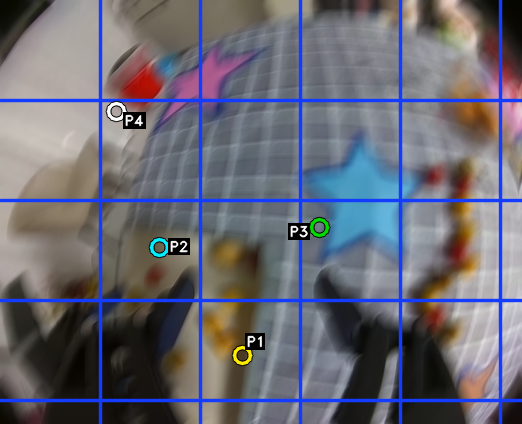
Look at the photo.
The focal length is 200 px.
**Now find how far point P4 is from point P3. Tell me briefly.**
Approximately 1662 mm.

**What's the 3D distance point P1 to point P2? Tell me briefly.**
Estimated: 167 mm.

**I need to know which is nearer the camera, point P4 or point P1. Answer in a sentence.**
Point P1 is the nearer one.

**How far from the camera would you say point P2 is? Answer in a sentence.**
The camera is 239 mm from point P2.

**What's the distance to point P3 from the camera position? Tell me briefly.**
Somewhere near 179 mm.

